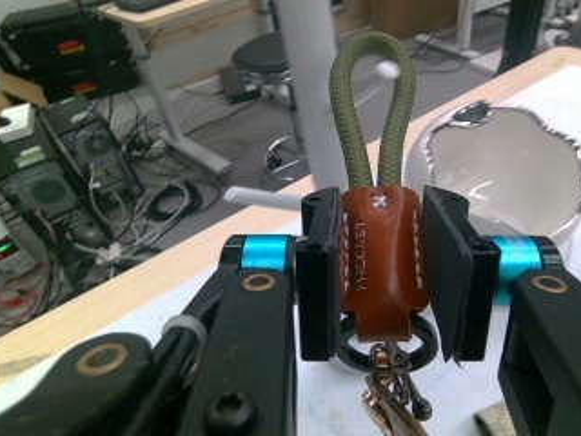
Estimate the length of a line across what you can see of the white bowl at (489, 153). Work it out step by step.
True size ≈ 12.4 cm
Edge pixels: (430, 125), (576, 217)
Apparent size = √((576 − 430)² + (217 − 125)²) = 173 px
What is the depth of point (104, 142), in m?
1.381
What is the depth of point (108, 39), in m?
2.110
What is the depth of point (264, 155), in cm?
164.6
